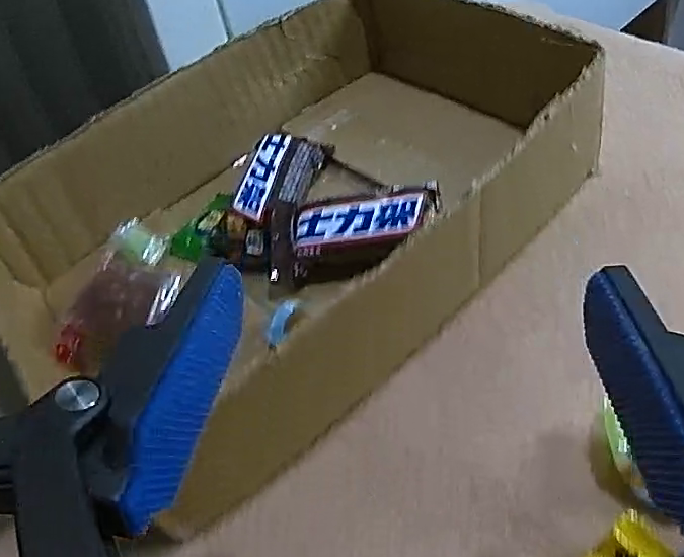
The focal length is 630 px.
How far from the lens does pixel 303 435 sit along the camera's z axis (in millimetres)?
209

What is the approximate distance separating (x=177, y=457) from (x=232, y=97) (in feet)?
0.85

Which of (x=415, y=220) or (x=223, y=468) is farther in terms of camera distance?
(x=415, y=220)

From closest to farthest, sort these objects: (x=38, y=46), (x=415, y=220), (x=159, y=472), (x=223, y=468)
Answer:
(x=159, y=472), (x=223, y=468), (x=415, y=220), (x=38, y=46)

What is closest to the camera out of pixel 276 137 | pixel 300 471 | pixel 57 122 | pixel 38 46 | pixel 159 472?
pixel 159 472

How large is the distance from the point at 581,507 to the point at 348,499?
7.5cm

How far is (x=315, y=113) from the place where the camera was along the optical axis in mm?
344

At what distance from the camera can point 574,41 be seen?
24.7cm

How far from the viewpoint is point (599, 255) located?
0.25 m

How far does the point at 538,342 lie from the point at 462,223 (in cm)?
5.9

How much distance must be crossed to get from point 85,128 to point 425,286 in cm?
17.9

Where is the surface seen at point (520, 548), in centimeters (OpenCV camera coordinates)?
(5.2, 8.8, 17.8)

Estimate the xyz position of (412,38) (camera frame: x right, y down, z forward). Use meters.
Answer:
(0.039, -0.133, 0.328)

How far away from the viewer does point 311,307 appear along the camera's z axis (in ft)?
0.84

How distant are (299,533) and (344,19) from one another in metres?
0.27

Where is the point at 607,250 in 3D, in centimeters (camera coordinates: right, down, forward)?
(11.0, -0.8, 24.6)

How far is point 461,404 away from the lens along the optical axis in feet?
0.71

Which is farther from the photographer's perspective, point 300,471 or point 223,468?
point 300,471

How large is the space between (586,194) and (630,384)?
198 millimetres

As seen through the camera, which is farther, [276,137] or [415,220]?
[276,137]

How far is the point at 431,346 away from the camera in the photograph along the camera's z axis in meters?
0.24

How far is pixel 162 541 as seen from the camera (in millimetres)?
202

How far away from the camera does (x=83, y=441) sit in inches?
3.13
